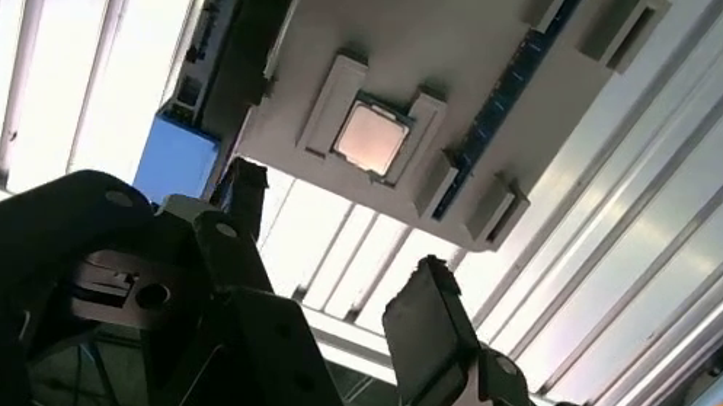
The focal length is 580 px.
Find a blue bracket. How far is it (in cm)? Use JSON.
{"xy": [175, 159], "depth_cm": 17.3}
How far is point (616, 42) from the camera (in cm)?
27.2
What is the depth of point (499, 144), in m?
0.323
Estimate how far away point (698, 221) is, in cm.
35.3
